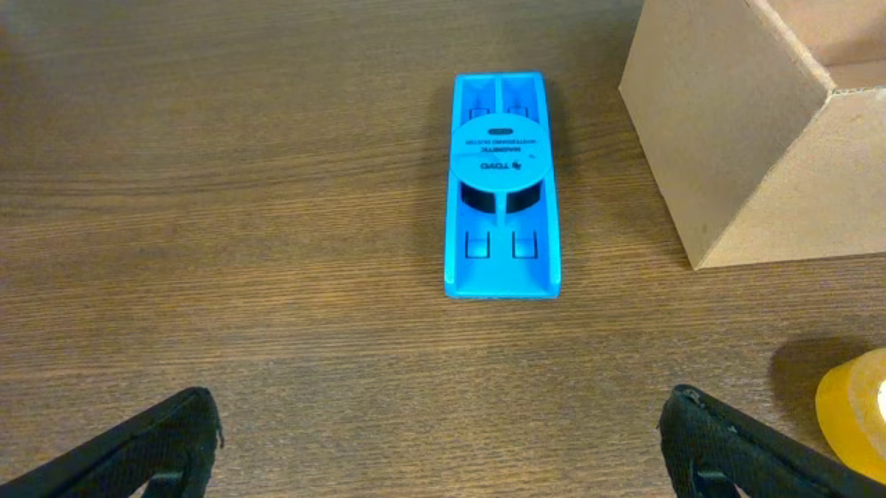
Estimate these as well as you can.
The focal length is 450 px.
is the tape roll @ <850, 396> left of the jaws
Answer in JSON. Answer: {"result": false}
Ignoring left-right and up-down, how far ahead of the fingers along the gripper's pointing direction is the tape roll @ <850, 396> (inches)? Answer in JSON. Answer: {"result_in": 2.0}
